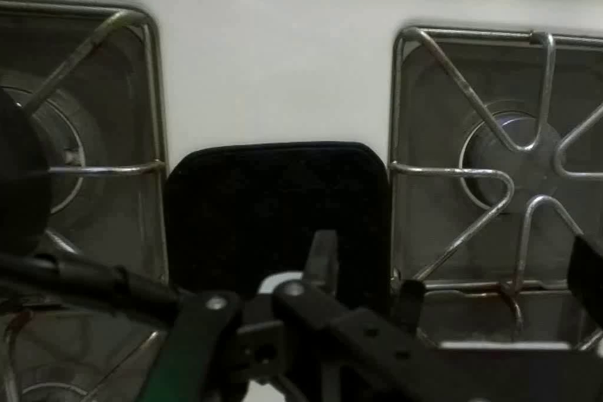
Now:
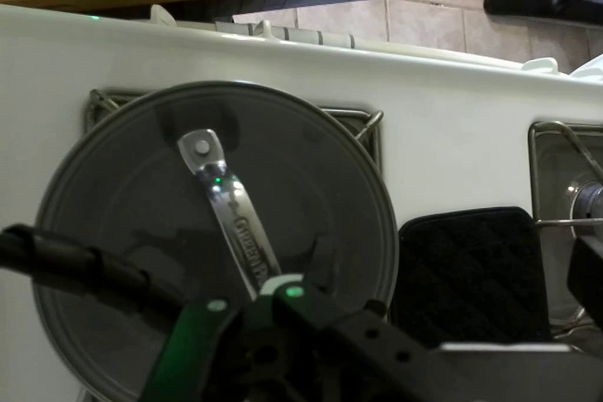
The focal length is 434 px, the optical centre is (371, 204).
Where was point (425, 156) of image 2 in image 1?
[225, 71]
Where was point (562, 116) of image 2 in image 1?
[457, 17]
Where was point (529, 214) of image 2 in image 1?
[378, 153]
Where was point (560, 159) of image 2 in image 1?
[451, 80]
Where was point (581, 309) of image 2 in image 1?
[448, 271]
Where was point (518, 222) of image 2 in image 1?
[351, 163]
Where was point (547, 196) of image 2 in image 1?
[420, 130]
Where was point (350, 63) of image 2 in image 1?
out of view
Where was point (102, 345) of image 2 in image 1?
out of view
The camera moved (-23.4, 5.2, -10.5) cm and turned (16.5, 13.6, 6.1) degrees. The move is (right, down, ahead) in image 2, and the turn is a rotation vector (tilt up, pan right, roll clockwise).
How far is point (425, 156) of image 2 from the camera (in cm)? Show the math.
Same point in image 1: (225, 71)
Lens distortion: small
Corrected for the turn = (225, 71) rotated by (-16.5, -13.6, -6.1) degrees = (99, 216)
Shift in x = 99 - 425 = -326 px
Pixels from centre = 99 - 371 = -272 px
Depth = (focal length * move right - pixels from centre * move ahead) / shift = (434 * (-23.4) - (-272) * (-10.5)) / (-326) = (-10155.6 - 2856) / (-326) = -13011.6 / (-326) = 39.9 cm
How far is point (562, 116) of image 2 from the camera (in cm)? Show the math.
Same point in image 1: (457, 17)
Lens distortion: small
Corrected for the turn = (457, 17) rotated by (-16.5, -13.6, -6.1) degrees = (338, 152)
Shift in x = 338 - 562 = -224 px
Pixels from centre = 338 - 371 = -33 px
Depth = (focal length * move right - pixels from centre * move ahead) / shift = (434 * (-23.4) - (-33) * (-10.5)) / (-224) = (-10155.6 - 346.5) / (-224) = -10502.1 / (-224) = 46.9 cm
